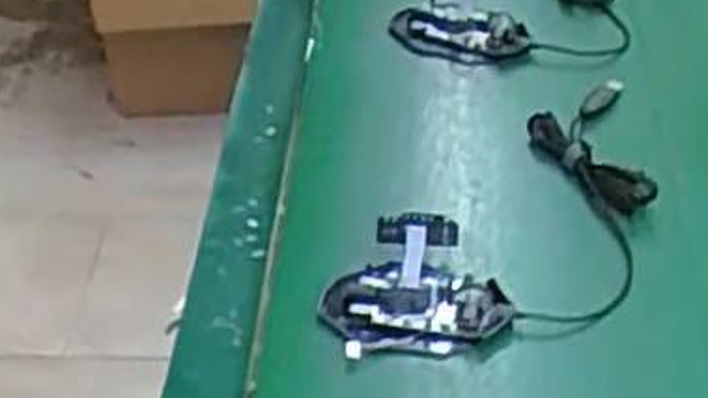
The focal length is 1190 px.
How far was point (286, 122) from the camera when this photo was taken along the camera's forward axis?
2.866ft

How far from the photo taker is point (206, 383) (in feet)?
2.323

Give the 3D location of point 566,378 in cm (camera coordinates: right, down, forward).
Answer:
(12.7, 10.7, 70.6)

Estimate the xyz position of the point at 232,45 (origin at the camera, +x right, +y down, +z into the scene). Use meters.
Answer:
(-0.190, -0.241, 1.888)

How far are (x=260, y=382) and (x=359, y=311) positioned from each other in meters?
0.073

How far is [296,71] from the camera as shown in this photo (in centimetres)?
94.8

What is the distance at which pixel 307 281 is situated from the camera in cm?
77.0

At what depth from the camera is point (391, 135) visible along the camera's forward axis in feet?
2.974

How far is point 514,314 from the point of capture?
73.1 centimetres

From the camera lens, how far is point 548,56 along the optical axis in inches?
36.33

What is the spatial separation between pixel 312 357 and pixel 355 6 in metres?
0.362

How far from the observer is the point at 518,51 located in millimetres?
926

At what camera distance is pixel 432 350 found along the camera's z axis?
72.4cm

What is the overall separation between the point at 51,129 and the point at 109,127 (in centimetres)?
10.0

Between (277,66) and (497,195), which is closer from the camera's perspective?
(497,195)

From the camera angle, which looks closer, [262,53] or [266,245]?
[266,245]

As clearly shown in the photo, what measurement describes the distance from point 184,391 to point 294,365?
0.224 ft

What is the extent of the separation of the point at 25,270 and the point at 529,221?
110.6 centimetres

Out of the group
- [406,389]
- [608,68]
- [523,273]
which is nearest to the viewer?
[406,389]

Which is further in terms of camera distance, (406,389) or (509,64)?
(509,64)

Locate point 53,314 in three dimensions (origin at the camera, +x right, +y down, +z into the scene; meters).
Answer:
(-0.416, 0.160, 1.693)

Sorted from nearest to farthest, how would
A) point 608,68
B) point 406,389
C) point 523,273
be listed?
point 406,389 → point 523,273 → point 608,68

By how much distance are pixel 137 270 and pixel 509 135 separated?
98.0 cm
